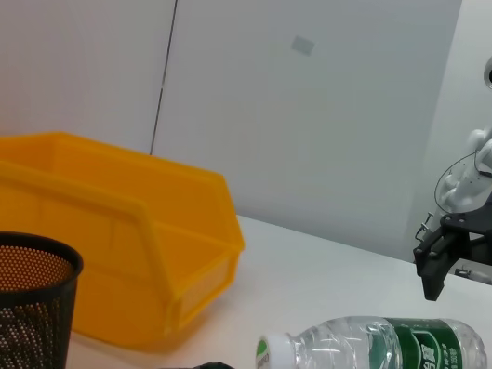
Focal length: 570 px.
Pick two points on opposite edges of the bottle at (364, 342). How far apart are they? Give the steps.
True span ≈ 17.7 cm
Edges: (259, 342), (482, 342)
Span in pixels = 482 - 259 = 223 px
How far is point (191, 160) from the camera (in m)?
0.851
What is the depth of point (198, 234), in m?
0.530
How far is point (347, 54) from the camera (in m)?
0.799
